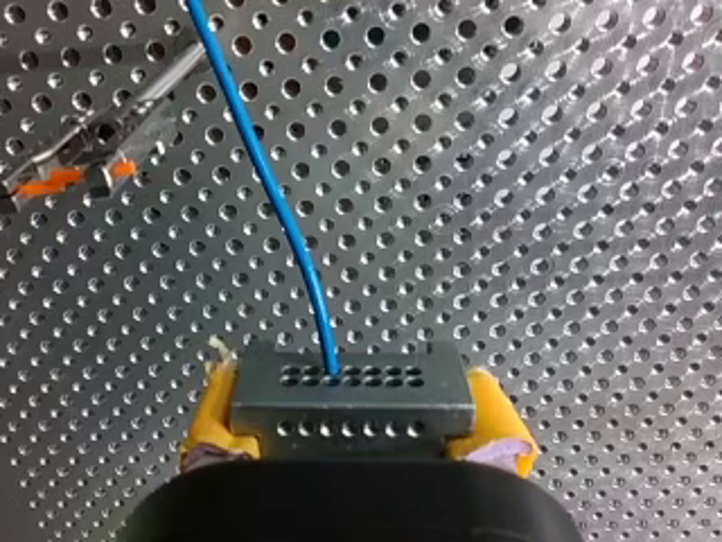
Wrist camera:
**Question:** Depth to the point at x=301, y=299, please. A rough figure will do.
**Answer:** Roughly 15 inches from the viewpoint.

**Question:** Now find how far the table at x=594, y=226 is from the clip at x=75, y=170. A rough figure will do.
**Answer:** Approximately 10 inches.

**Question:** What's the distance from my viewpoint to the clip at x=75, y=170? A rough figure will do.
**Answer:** About 7 inches from the camera.

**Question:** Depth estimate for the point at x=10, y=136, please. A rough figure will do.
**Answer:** 13 inches.

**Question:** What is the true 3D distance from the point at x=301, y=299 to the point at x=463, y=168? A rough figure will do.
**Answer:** Around 4 inches, point to point.

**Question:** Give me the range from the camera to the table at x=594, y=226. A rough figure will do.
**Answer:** Around 14 inches.

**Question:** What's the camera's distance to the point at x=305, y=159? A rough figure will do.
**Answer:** Around 13 inches.

